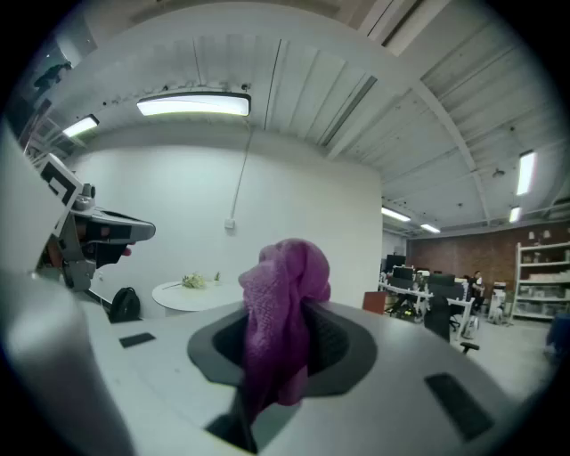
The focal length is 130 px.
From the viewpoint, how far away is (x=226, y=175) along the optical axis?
1.302 metres

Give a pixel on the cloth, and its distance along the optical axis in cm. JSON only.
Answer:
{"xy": [283, 307], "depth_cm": 7.5}

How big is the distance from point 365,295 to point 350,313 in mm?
1925

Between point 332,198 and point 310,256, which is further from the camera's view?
point 332,198

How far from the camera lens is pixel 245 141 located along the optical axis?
1384mm

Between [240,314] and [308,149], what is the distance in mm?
1867

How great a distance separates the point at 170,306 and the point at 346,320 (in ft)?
3.002

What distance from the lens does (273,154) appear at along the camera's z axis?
1.441 metres

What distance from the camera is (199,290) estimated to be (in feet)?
2.858

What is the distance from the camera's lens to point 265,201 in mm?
1365

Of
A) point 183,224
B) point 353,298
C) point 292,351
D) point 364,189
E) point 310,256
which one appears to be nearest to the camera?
point 292,351

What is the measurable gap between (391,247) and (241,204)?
525.2cm

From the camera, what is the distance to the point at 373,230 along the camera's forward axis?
5.417 ft

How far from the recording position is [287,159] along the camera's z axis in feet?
4.828

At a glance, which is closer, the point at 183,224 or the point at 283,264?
the point at 283,264

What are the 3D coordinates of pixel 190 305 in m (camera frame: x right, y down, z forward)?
(-0.565, 0.447, 0.631)

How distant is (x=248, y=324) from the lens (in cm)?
7.2

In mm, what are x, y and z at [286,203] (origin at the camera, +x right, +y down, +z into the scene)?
(2, -283, 1413)
